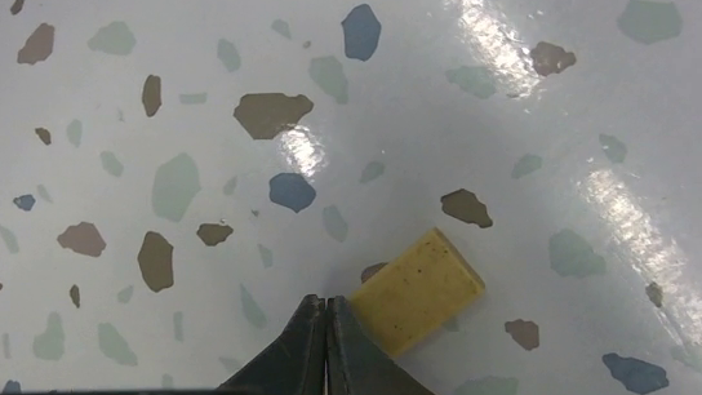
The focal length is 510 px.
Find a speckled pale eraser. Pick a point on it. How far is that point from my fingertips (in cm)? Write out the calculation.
Where the fingertips would meet: pixel (325, 307), depth ≈ 14.9 cm
Speckled pale eraser: pixel (427, 284), depth ≈ 13.9 cm
Ahead = object depth - fingertip depth = 13.9 - 14.9 = -1.0 cm
Right of the fingertips ≈ 2.8 cm
Down from the fingertips ≈ -0.7 cm
Straight-line distance = sqrt(ahead^2 + right^2 + down^2) = sqrt((-1.0)^2 + 2.8^2 + (-0.7)^2) = 3.1 cm
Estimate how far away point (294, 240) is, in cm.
16.2
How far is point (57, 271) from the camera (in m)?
0.196
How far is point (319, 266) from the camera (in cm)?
16.0
